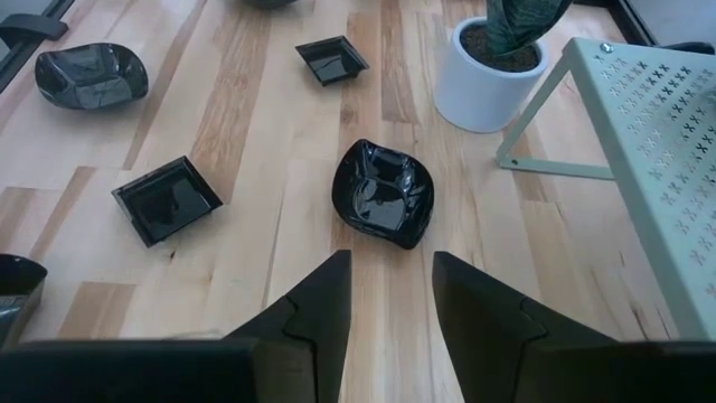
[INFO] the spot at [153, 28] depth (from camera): 42 cm
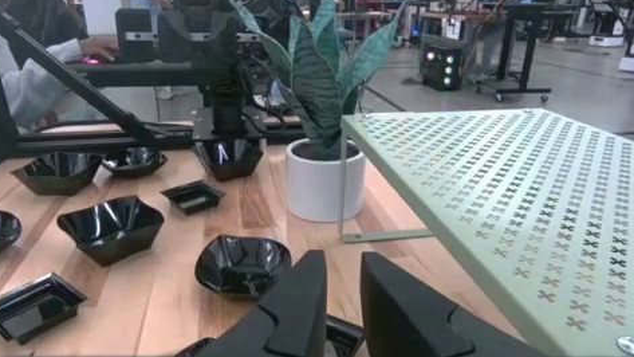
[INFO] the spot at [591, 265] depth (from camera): 20 cm
